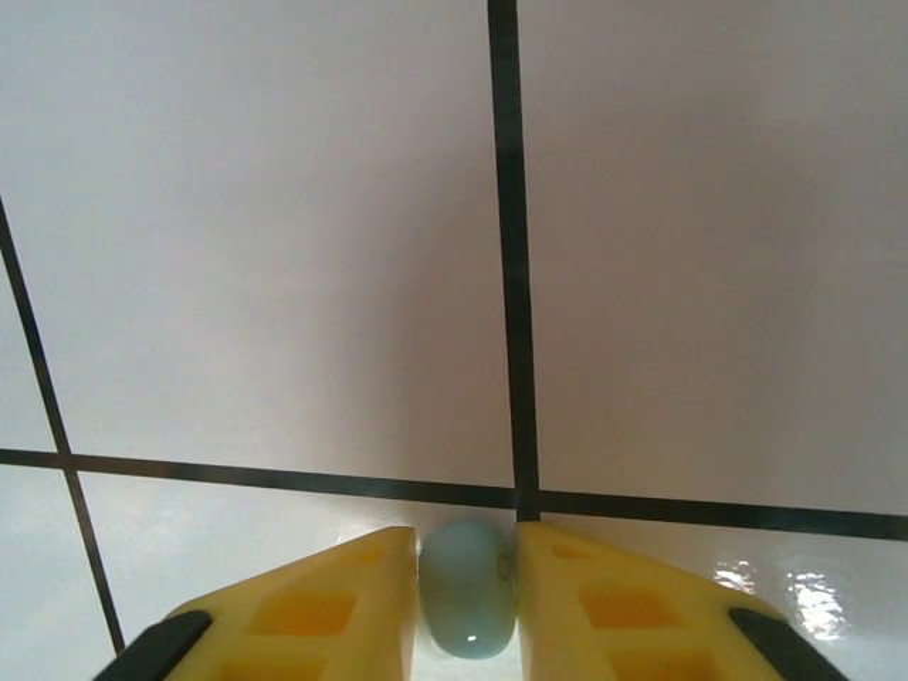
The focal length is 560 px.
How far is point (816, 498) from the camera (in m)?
0.078
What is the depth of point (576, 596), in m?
0.067
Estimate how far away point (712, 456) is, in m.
0.080
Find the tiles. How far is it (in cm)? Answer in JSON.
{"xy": [256, 213], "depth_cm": 9.1}
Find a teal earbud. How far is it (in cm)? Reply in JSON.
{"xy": [466, 596], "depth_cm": 8.4}
